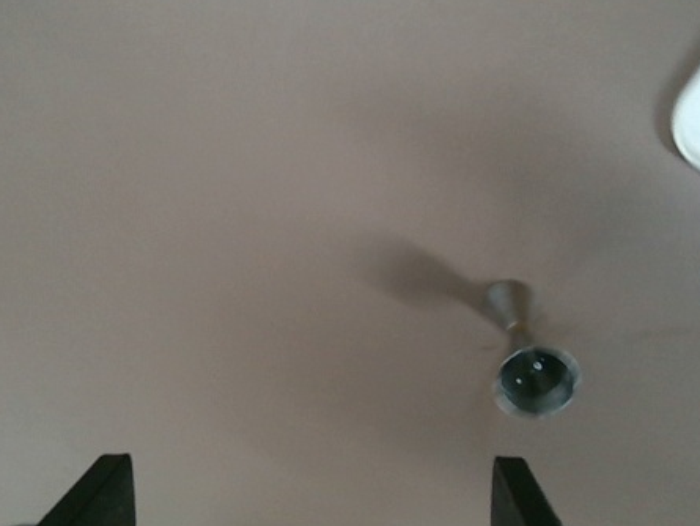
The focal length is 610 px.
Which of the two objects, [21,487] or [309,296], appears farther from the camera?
[21,487]

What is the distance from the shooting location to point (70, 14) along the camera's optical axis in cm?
41.1

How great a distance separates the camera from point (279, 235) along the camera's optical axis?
0.46 metres

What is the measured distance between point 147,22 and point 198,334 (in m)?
0.24

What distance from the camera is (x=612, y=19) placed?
0.39 meters

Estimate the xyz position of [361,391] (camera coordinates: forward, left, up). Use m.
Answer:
(0.503, -0.009, -0.106)

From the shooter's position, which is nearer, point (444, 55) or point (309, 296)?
point (444, 55)

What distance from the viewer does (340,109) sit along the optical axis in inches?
16.56

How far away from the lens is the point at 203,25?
0.41m

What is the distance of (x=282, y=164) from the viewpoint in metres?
0.44

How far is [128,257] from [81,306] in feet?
0.21

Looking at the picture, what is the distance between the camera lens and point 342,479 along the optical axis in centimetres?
53.8

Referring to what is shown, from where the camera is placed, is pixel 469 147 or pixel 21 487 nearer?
pixel 469 147

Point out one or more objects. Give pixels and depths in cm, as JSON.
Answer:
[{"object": "jigger", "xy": [534, 378], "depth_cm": 36.1}]

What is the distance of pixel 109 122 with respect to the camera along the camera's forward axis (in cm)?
43.5

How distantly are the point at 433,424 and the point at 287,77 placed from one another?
0.30 metres

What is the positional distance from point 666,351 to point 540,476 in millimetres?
149

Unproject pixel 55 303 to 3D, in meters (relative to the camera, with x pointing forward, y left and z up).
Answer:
(0.493, 0.239, -0.033)
